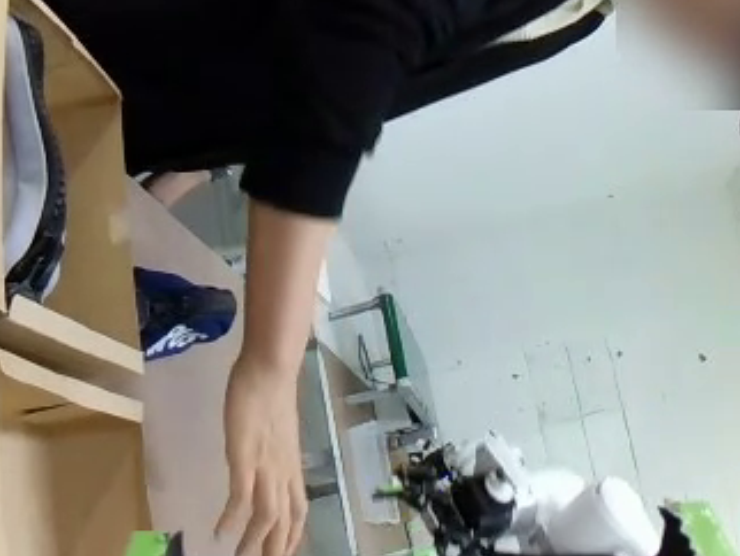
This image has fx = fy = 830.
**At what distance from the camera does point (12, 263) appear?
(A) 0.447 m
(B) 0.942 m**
A

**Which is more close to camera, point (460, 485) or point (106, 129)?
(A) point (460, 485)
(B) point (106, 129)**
B

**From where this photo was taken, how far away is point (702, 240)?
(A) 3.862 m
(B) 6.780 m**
A

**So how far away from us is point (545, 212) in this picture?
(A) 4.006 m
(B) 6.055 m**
A

